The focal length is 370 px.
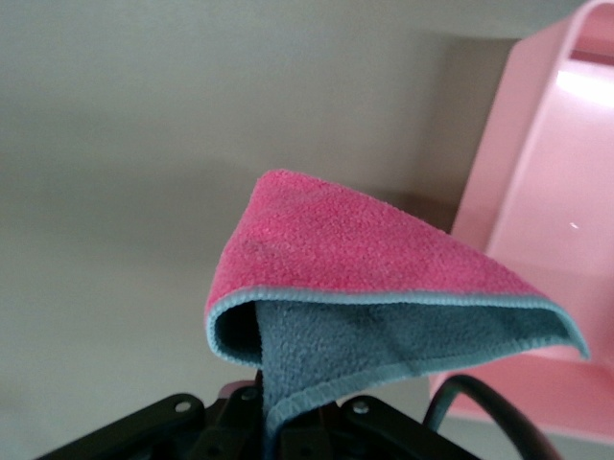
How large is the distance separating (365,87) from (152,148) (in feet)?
0.683

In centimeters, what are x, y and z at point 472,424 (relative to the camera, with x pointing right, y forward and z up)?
(20.1, 45.4, -23.8)

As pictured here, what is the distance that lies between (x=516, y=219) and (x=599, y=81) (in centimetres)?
13.2

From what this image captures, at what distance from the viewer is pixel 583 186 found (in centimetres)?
34.3

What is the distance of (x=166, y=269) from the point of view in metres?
0.404

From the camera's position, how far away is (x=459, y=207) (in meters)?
0.360

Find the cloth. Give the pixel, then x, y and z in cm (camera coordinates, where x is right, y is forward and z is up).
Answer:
(355,260), at (1.9, 15.7, -1.2)

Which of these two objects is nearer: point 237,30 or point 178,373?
point 237,30

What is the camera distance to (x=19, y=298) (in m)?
0.429

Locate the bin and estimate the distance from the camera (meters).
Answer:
(566,249), 0.366 meters

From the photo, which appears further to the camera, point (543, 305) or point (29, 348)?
point (29, 348)

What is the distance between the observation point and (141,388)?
468 millimetres

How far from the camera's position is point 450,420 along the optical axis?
454 millimetres

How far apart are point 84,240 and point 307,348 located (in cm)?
36.0

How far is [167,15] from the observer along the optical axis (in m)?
0.315

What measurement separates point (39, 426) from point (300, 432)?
592mm

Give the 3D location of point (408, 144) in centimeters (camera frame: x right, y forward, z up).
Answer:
(9.1, 34.1, 8.0)

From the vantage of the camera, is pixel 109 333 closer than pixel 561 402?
No

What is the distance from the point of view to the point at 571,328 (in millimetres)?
138
